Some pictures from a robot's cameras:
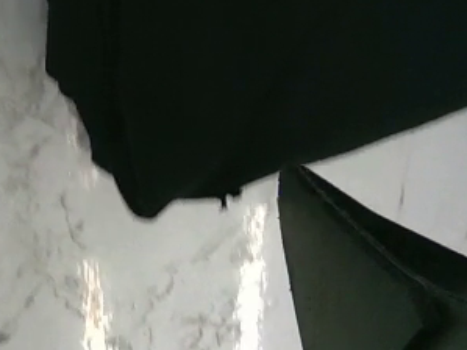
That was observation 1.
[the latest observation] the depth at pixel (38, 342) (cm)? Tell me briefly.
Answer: Its depth is about 21cm.
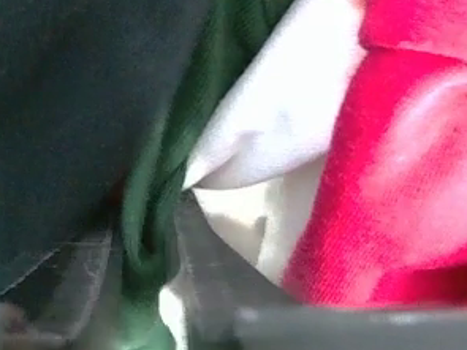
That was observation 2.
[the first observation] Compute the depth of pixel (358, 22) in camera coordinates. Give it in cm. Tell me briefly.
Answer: 22cm.
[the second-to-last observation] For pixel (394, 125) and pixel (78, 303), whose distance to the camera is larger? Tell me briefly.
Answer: Pixel (394, 125) is the farther one.
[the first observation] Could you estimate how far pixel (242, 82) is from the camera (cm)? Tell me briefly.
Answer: Estimated at 20cm.
